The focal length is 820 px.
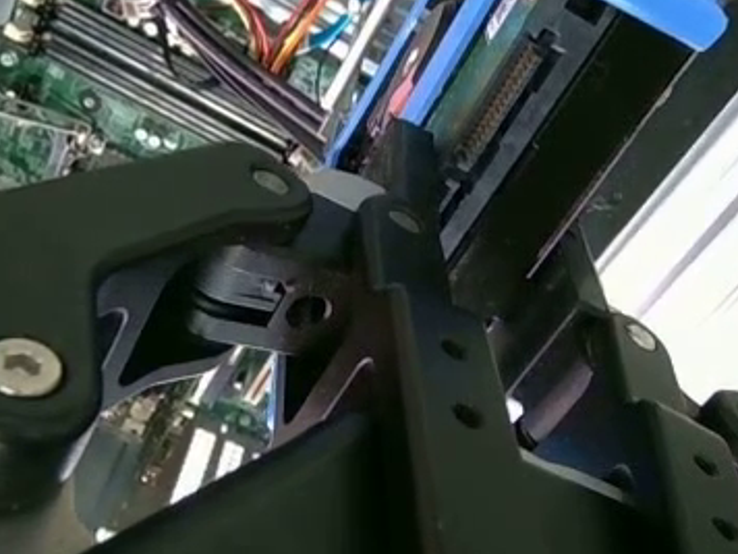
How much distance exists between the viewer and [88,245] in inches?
3.33

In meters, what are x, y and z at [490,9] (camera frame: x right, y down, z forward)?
(0.022, -0.047, 0.143)

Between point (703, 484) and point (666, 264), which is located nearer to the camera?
point (703, 484)

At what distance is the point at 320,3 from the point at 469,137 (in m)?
0.220

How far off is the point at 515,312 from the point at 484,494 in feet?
0.234

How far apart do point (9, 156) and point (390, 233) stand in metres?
0.394

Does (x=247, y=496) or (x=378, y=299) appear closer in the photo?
(x=247, y=496)

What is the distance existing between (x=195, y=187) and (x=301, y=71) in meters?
0.264

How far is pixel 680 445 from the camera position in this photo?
0.305ft

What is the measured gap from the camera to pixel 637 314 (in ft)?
1.608

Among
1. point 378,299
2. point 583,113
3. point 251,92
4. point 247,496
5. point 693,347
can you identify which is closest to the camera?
point 247,496

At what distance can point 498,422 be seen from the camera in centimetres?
8.4

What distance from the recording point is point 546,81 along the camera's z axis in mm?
125

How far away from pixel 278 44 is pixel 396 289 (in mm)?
269

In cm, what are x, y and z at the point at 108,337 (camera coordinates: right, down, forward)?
(-3.0, 0.7, 9.5)

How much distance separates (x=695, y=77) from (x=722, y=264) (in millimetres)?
258

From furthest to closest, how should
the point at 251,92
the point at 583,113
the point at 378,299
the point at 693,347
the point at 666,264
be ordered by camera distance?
the point at 693,347 > the point at 666,264 > the point at 251,92 > the point at 583,113 > the point at 378,299

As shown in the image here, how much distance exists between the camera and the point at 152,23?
1.279 ft

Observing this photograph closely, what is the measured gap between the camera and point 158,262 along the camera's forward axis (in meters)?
0.092

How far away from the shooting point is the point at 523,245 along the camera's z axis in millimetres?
139

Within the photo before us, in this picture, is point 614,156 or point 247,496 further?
point 614,156

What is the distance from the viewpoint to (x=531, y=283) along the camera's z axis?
0.461 feet

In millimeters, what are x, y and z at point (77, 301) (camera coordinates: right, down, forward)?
(-27, 2, 77)
